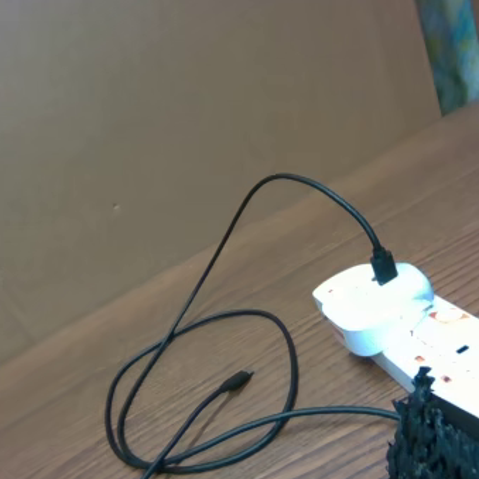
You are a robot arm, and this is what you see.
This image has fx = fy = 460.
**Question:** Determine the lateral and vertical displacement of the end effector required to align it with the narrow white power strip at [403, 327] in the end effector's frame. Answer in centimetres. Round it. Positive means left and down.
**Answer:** [-15, 10]

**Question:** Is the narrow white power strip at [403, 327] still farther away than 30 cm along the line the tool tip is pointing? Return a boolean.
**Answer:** False

